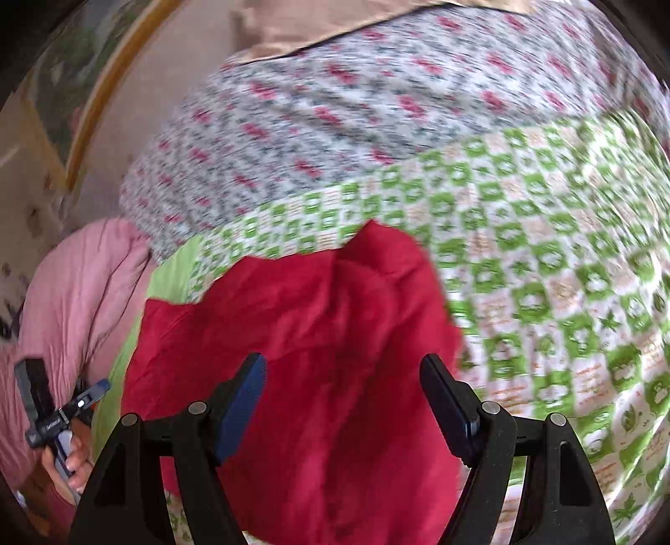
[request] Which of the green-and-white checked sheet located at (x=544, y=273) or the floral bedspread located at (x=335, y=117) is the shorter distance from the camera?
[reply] It looks like the green-and-white checked sheet is nearer.
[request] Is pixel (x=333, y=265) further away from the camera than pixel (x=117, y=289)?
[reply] no
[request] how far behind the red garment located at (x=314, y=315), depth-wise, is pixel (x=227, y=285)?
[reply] Pixel (x=227, y=285) sits 0.071 m further back.
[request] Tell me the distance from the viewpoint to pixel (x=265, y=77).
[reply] Around 0.334 m.
